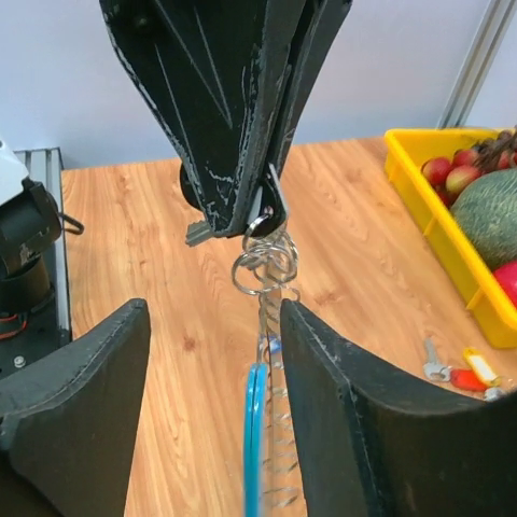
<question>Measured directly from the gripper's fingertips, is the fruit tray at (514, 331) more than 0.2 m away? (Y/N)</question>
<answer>Y</answer>
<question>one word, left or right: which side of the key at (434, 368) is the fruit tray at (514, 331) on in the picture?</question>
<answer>right</answer>
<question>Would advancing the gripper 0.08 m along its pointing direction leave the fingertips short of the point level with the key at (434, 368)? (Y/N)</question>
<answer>Y</answer>
